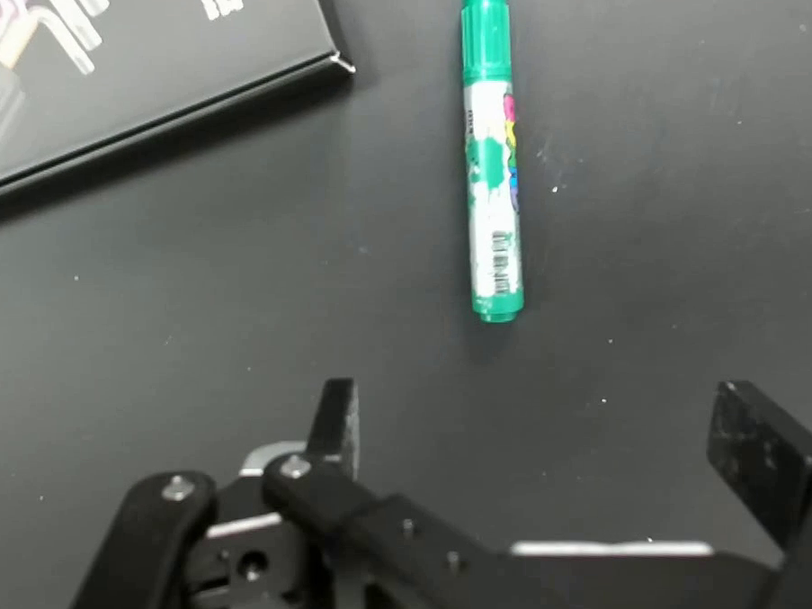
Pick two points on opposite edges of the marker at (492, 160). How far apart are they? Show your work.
Real span ≈ 1.7 cm
Edge pixels: (466, 162), (515, 160)
Apparent span = √((515 − 466)² + (162 − 160)²) = 49 px
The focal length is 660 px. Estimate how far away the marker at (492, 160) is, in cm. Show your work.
Depth = focal length × real span ÷ apparent span = 660 × 1.7 ÷ 49 = 22.9 cm
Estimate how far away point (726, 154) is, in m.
0.244
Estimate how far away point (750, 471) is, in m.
0.143
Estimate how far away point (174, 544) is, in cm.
9.4
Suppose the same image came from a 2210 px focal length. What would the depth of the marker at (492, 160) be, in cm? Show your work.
Depth = focal length × real span ÷ apparent span = 2210 × 1.7 ÷ 49 = 76.7 cm
